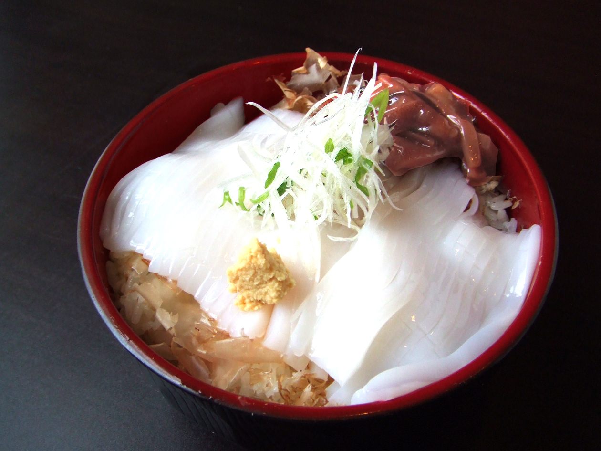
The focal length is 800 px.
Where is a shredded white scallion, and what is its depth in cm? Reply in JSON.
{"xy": [319, 166], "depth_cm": 26.2}
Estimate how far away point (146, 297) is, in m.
0.26
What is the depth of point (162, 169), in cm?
28.0
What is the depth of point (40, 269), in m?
0.32
